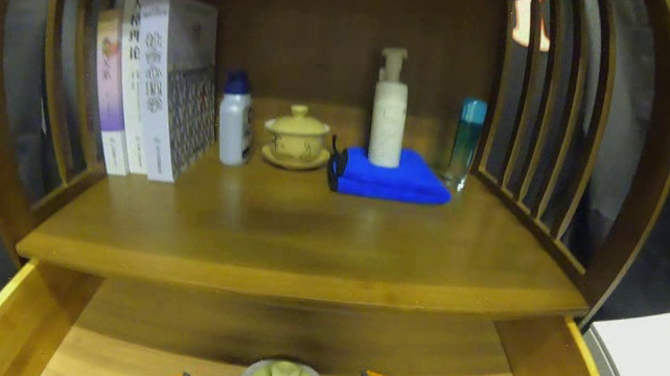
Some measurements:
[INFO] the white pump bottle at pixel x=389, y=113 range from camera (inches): 17
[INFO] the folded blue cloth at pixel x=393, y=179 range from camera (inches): 16
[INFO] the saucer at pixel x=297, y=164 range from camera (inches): 17
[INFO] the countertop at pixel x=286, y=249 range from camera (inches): 11
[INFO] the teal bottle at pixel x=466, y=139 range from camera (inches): 17
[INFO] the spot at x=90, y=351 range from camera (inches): 9
